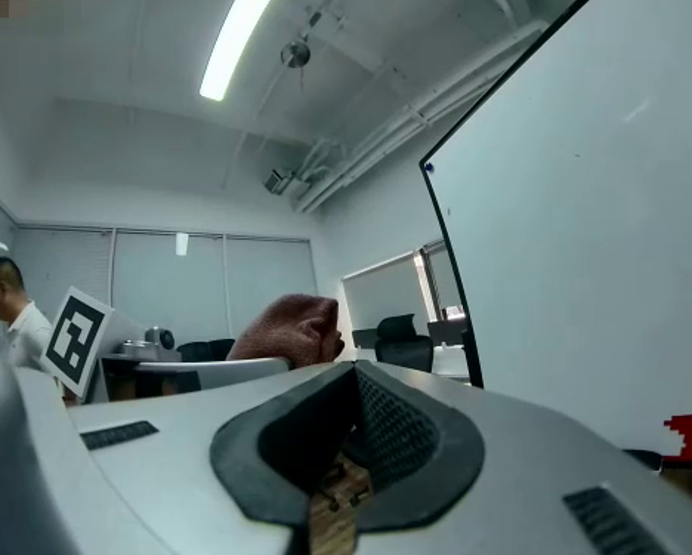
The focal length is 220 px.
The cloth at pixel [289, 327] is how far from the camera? 0.18 m.
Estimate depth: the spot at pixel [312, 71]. 1.73 m.
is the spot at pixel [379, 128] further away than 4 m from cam No.
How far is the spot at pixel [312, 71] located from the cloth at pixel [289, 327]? 2.66 m.
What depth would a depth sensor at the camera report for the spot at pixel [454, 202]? 0.58 m.
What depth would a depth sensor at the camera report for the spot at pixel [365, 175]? 2.65 m.
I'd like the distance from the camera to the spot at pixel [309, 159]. 2.53 m.
